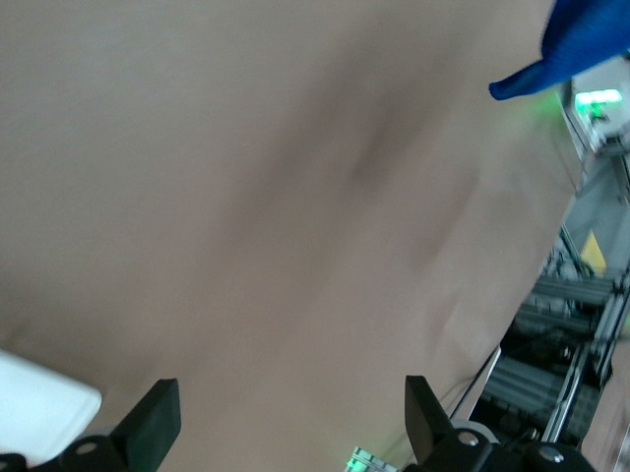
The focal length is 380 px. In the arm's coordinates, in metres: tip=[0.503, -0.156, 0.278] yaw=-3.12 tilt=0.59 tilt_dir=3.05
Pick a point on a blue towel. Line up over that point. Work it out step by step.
Blue towel: pixel (587, 33)
Going straight down, the gripper lands at: (157, 268)
Error right in the image ≈ 0.274 m
Error up in the image ≈ 0.197 m
Image right, in the arm's axes = (cos(yaw), sin(yaw)) = (cos(-3.12), sin(-3.12)) = (-1.000, -0.022)
Image up, in the arm's axes = (-sin(yaw), cos(yaw)) = (0.022, -1.000)
Move = error right × image right + error up × image up = 0.274 × (-1.000, -0.022) + 0.197 × (0.022, -1.000) = (-0.270, -0.203) m
New position = tip + move = (0.503, -0.156) + (-0.270, -0.203) = (0.233, -0.359) m
Length of the move = √((-0.270)² + (-0.203)²) = 0.338 m
Lined up before the move (within 0.02 m)? 0.338 ≥ 0.02, so no
